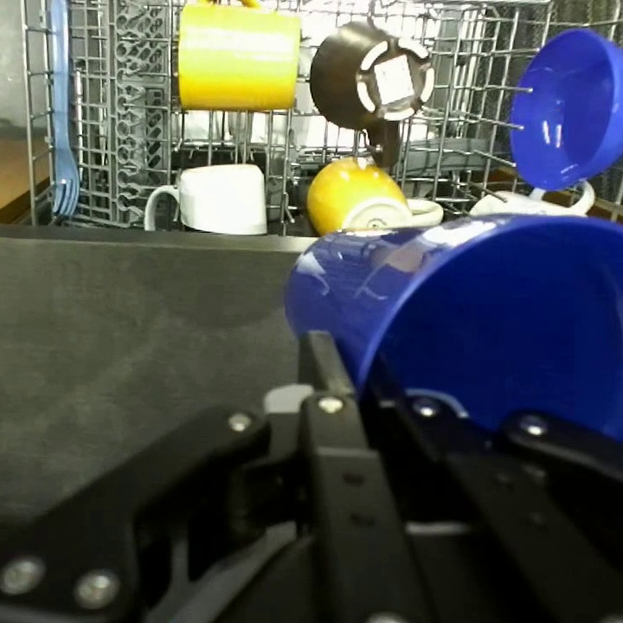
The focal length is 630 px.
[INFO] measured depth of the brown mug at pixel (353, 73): 0.508 meters.
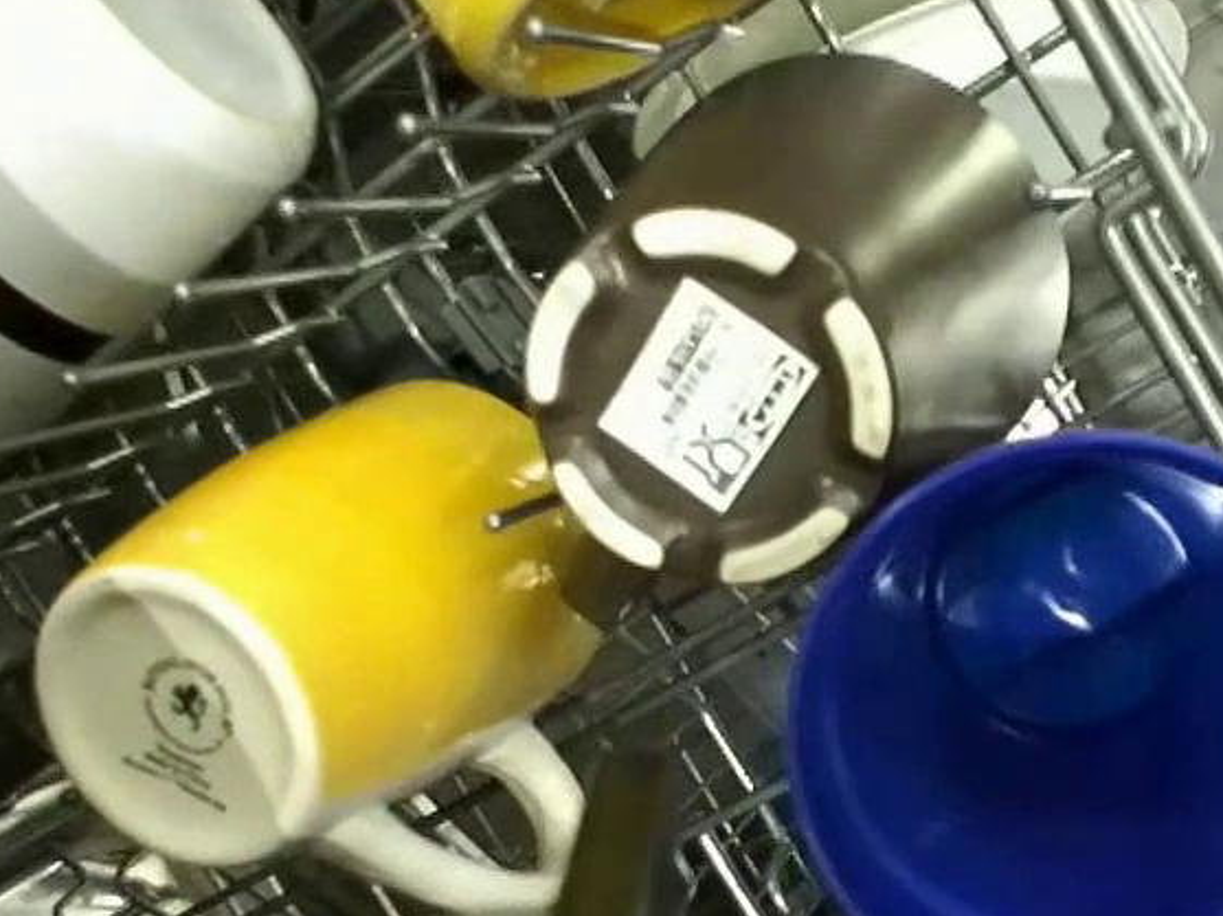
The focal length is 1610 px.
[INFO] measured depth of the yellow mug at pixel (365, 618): 0.290 meters.
